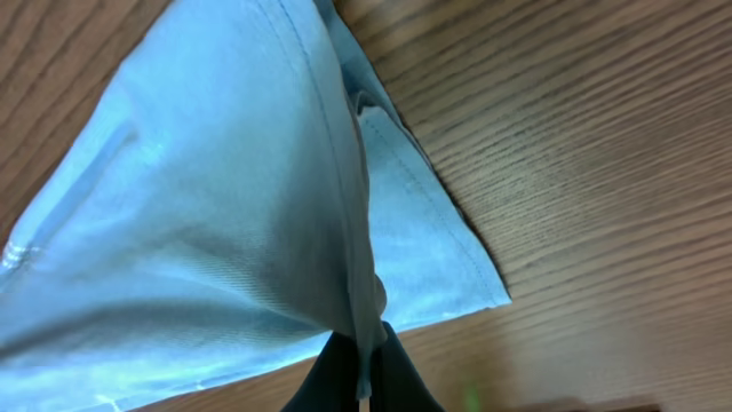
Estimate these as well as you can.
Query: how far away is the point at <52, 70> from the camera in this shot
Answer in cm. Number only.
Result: 16.9
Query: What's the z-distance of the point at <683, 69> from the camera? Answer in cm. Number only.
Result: 14.2
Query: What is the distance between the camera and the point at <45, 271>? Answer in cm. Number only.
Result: 25.0
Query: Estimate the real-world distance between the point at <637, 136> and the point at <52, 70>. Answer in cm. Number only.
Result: 26.4
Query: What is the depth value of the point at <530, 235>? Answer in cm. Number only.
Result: 19.7
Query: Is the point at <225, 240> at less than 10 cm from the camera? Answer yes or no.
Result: No.
